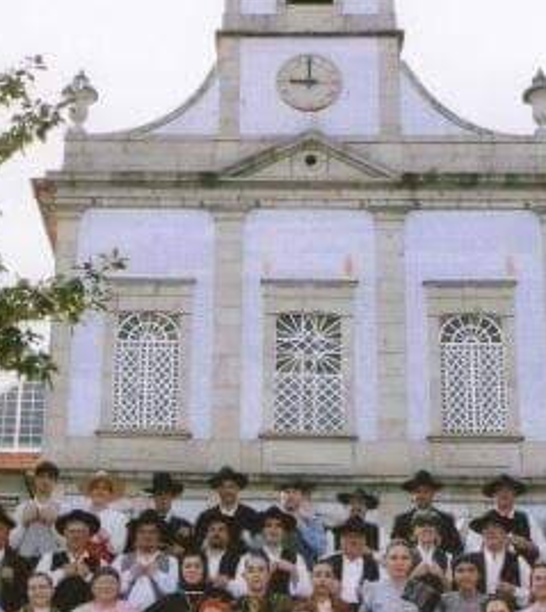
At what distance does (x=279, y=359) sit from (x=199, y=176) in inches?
118

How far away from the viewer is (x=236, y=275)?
21.6 metres

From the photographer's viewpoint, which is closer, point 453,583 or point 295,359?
point 453,583

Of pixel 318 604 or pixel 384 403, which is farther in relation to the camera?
pixel 384 403

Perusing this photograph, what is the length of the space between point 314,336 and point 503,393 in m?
2.78

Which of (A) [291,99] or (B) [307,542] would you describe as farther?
(A) [291,99]

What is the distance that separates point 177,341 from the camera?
21266 millimetres

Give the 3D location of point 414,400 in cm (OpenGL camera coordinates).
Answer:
(197, -132, -2100)

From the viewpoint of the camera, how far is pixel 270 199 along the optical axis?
2214 centimetres

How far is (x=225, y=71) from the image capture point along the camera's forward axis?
23090 mm

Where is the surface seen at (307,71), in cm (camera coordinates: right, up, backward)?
(52, 355, -2301)

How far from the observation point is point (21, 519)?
474 inches

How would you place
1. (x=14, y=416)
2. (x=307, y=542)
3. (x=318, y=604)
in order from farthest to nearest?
(x=14, y=416) > (x=307, y=542) > (x=318, y=604)

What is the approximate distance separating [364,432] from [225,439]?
76.0 inches

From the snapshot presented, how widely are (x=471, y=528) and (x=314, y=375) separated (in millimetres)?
9224

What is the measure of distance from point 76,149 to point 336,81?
13.4 ft

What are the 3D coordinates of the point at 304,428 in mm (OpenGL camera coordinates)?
(443, -1698, -20896)

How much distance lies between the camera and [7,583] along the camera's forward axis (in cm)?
1057

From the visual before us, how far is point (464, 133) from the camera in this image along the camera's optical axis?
74.3 ft

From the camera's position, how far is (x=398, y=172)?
22.1 metres

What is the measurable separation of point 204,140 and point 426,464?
5934mm

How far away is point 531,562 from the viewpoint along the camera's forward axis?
11448mm

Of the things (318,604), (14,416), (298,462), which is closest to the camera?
(318,604)
